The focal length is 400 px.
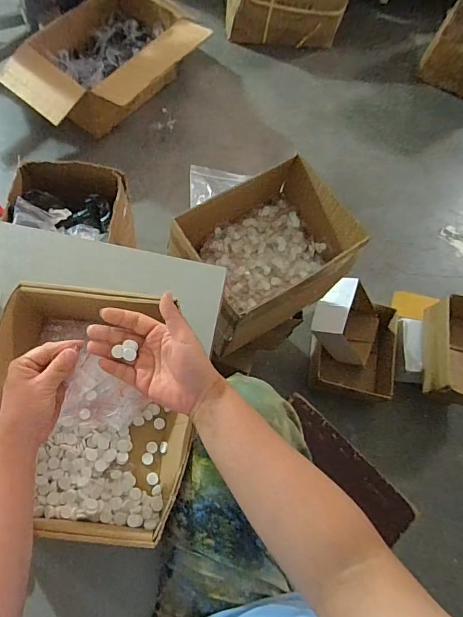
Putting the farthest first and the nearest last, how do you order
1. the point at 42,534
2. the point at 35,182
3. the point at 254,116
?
the point at 254,116 → the point at 35,182 → the point at 42,534

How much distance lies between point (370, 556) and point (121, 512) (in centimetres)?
28.3

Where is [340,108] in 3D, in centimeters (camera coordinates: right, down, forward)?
(47.9, -90.6, 206.4)

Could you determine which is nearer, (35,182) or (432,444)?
(35,182)

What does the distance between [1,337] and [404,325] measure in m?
1.439

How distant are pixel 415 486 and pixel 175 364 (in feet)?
4.881

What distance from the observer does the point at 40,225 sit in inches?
41.95

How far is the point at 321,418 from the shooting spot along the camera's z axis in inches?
34.67

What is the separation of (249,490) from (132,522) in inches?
7.22

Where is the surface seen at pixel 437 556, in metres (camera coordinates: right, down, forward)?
(0.698, 0.868, 1.417)

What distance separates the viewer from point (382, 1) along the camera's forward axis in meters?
2.353

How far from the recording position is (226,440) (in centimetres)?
38.6

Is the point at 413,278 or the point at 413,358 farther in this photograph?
the point at 413,278

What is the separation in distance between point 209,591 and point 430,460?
1342mm

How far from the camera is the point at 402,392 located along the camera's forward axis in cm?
154.2

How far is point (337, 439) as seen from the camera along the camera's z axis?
0.874 meters

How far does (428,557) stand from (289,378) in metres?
0.767

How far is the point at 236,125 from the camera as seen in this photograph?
2.006 m

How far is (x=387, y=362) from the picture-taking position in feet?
5.002

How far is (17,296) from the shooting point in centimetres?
48.0

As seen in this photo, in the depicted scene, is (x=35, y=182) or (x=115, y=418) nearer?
(x=115, y=418)

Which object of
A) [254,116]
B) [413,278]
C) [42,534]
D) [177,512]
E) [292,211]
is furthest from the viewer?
[254,116]

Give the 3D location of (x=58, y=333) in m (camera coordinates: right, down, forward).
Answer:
(-0.251, 0.039, 0.550)
